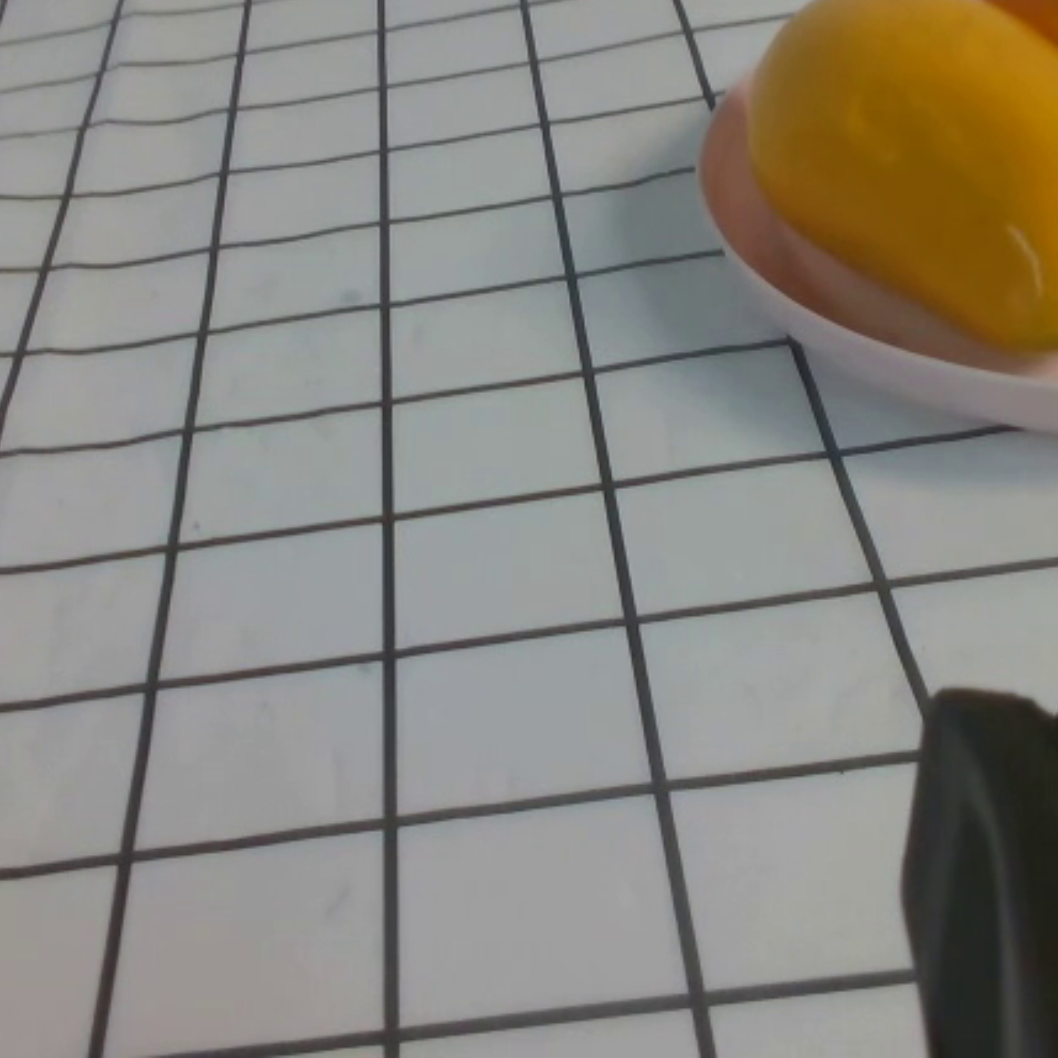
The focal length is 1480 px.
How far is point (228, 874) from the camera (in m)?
0.259
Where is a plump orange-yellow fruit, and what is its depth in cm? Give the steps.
Position in the image: (928, 139)
Edges: (888, 286), (1040, 41)
Apparent size = √((1040 − 888)² + (286 − 41)²) = 288 px
Actual size ≈ 5.9 cm
Depth = focal length × actual size ÷ apparent size = 1480 × 5.9 ÷ 288 = 30.3 cm
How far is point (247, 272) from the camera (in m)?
0.397
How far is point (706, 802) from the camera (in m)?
0.254
